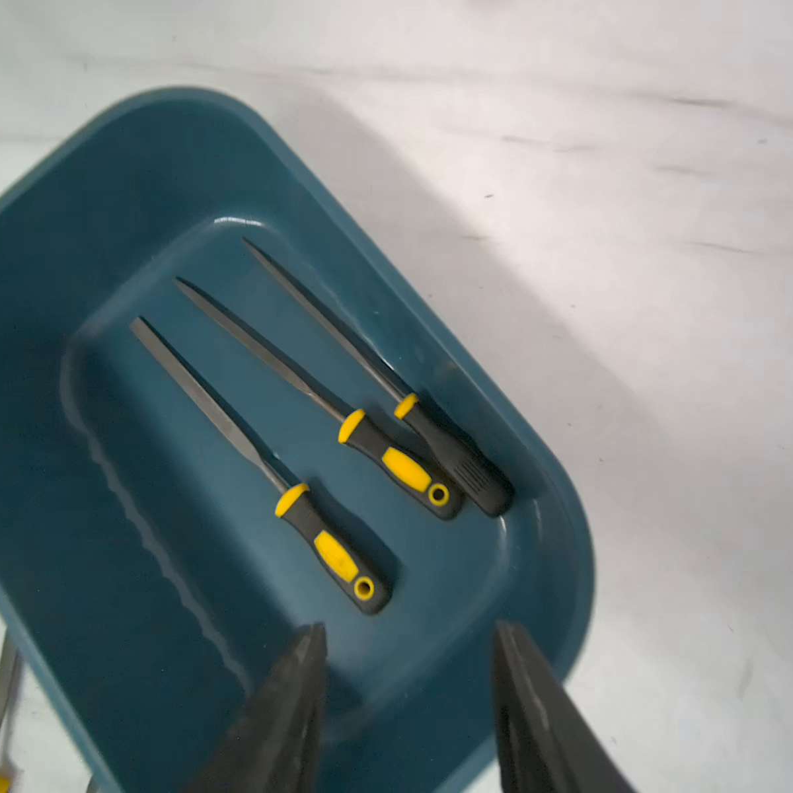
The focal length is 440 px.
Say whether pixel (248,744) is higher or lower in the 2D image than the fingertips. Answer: lower
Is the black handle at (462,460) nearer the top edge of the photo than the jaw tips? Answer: yes
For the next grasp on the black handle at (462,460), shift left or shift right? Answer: right
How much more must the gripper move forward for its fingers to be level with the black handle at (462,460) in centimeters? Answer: 9.1
